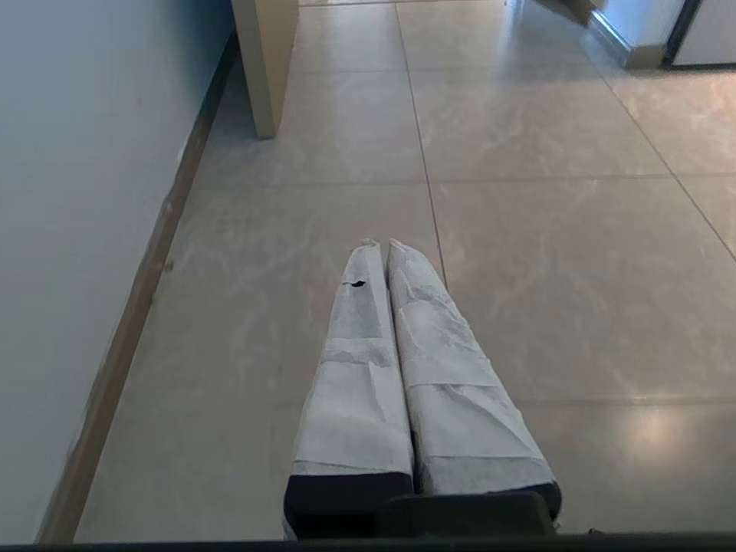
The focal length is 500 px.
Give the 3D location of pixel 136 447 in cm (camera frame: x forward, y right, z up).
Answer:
(78.6, -37.4, -27.7)

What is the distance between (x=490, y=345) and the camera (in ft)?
3.051

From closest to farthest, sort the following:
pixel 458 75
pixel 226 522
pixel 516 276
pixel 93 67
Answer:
pixel 226 522, pixel 93 67, pixel 516 276, pixel 458 75

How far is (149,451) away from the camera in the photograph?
78.0 cm

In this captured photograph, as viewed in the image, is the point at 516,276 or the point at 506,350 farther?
the point at 516,276

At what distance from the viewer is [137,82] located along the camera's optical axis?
983 mm

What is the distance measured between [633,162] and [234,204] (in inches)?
39.96

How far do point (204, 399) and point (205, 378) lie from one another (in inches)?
1.70

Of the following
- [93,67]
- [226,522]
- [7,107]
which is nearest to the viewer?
[7,107]

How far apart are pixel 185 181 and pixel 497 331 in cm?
81.4

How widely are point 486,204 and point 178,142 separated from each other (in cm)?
76.3

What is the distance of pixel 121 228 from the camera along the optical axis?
89.1 centimetres

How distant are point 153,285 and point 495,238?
73.7 cm

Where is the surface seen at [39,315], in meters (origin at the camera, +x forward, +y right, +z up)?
(0.635, -0.433, -0.052)

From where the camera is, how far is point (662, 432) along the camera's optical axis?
0.819 meters

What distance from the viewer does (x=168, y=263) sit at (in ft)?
3.509

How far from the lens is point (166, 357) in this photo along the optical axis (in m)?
0.903

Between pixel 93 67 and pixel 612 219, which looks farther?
pixel 612 219

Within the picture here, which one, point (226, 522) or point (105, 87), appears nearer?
point (226, 522)

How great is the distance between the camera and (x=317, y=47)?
182.6cm

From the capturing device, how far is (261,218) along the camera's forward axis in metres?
1.172

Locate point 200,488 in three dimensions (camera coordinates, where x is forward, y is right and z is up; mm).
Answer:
(744, -255, -324)

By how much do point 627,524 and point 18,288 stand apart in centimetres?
86.4
